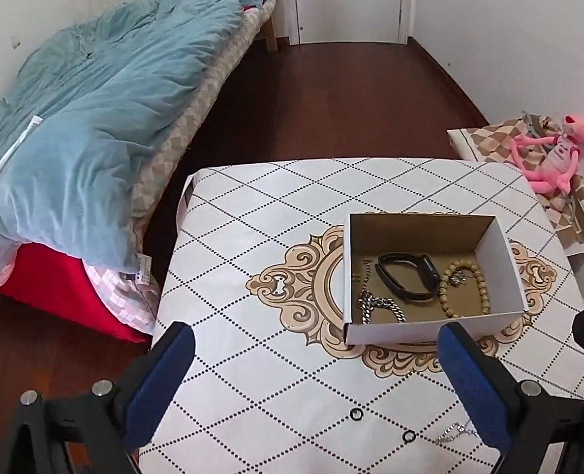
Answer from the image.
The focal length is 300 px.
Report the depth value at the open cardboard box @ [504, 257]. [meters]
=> Approx. 0.266 meters
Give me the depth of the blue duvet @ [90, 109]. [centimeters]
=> Approx. 39.5 centimeters
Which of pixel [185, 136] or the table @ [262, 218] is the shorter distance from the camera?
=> The table @ [262, 218]
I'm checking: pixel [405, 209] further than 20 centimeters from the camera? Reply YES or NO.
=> YES
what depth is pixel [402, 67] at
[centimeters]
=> Approx. 168.5 centimeters
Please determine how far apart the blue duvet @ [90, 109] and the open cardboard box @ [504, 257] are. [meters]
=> Approx. 0.632 meters
